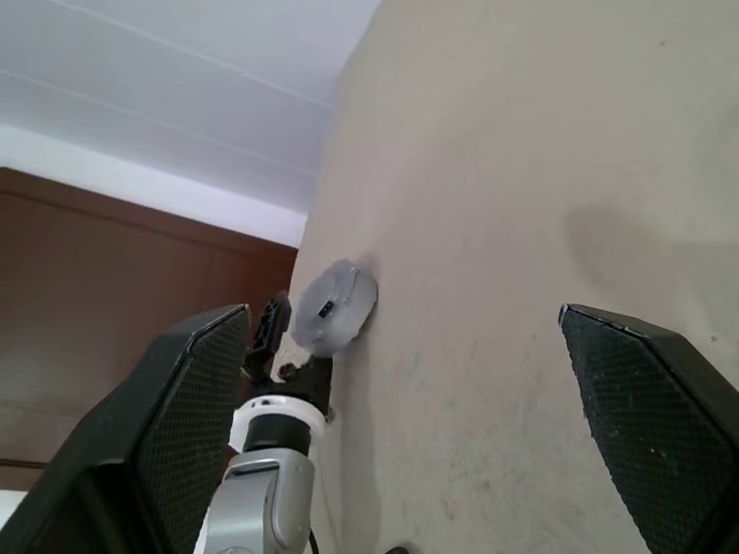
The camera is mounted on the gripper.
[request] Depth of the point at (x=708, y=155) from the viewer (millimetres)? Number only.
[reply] 148
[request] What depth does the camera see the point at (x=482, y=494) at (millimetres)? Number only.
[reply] 211
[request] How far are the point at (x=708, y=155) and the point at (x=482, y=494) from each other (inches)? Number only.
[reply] 6.5
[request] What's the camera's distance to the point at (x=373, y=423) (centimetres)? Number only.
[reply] 34.1
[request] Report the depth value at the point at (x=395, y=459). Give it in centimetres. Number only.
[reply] 29.8
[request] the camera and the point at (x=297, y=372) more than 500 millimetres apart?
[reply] No
